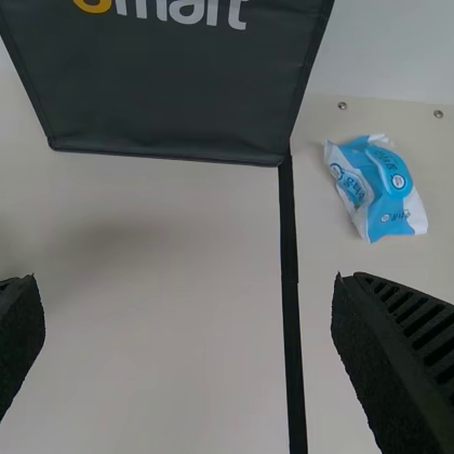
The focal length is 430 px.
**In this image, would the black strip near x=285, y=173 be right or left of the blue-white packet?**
left

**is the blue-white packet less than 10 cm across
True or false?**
true

